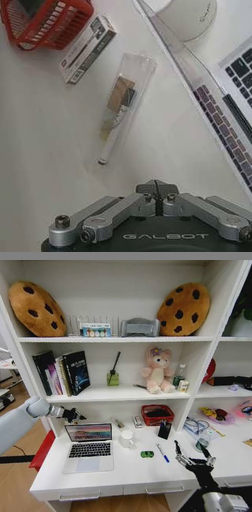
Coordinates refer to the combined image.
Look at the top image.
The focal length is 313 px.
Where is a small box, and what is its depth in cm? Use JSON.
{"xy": [89, 49], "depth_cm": 61.5}
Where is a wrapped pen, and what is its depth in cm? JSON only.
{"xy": [121, 104], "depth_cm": 53.9}
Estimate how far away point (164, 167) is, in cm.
47.7
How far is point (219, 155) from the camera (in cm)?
42.3
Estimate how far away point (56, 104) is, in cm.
63.8
